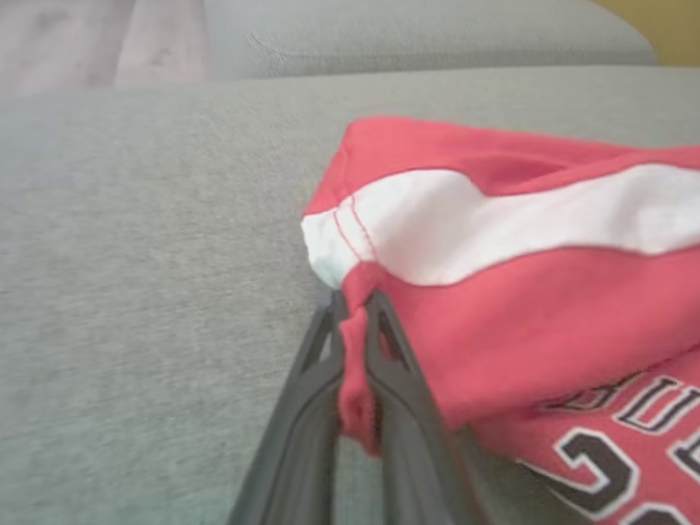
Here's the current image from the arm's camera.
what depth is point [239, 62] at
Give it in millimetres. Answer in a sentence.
The depth at point [239, 62] is 513 mm.

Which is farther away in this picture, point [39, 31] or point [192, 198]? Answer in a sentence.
Ranking point [39, 31] and point [192, 198] by depth, the farther comes out as point [39, 31].

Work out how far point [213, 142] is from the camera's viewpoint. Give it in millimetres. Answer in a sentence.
The camera is separated from point [213, 142] by 219 mm.

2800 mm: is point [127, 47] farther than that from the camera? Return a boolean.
false

